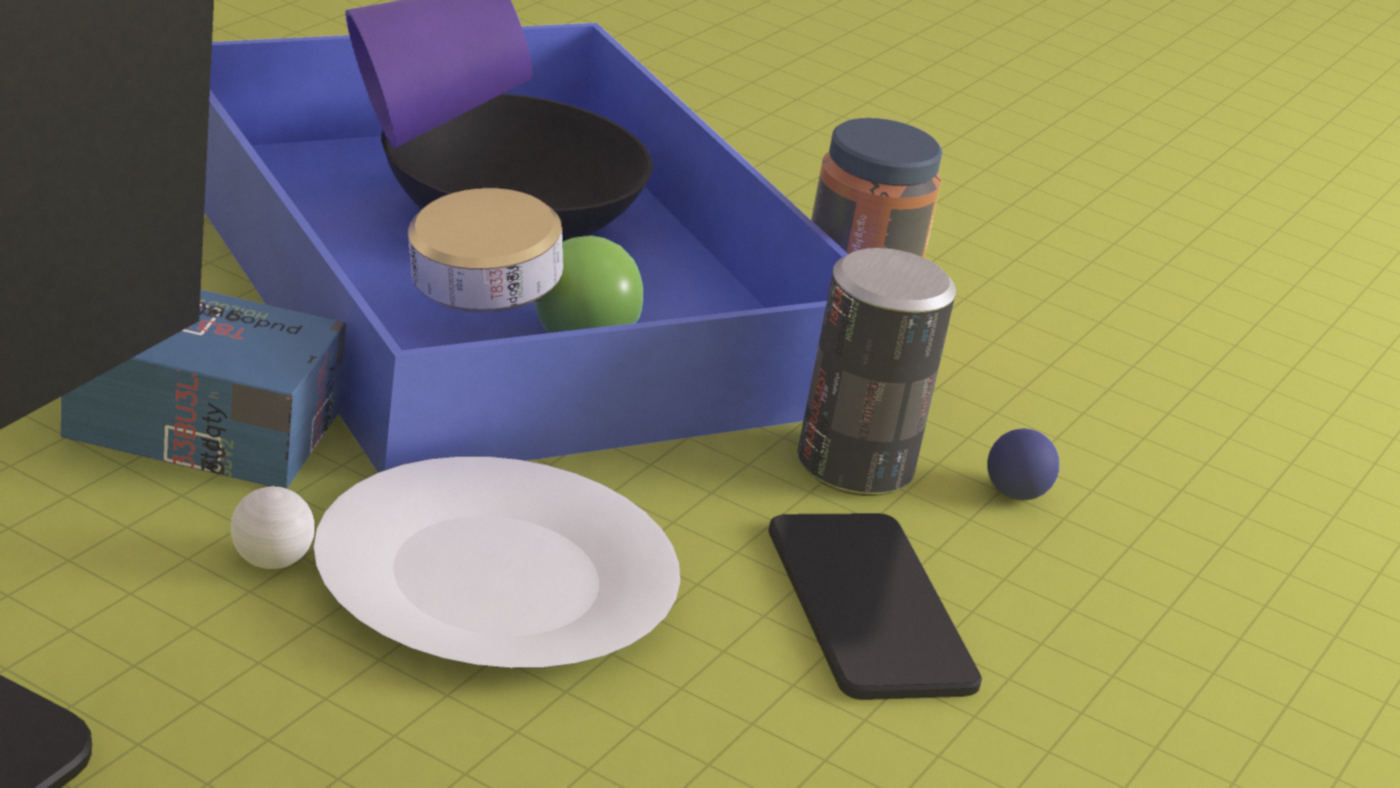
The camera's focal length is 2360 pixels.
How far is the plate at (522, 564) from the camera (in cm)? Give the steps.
Real span ≈ 17.8 cm
Edge pixels: (315, 543), (679, 580)
Span in pixels = √((679 − 315)² + (580 − 543)²) = 366 px
Distance from the camera = focal length × real span / span in pixels = 2360 × 17.8 / 366 = 114.8 cm
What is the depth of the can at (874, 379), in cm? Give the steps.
Real span ≈ 13.3 cm
Edge pixels: (852, 493), (900, 251)
Span in pixels = √((900 − 852)² + (493 − 251)²) = 247 px
Distance from the camera = focal length × real span / span in pixels = 2360 × 13.3 / 247 = 127.1 cm
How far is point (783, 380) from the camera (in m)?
1.320
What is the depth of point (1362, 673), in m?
1.206
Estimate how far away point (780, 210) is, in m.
1.419
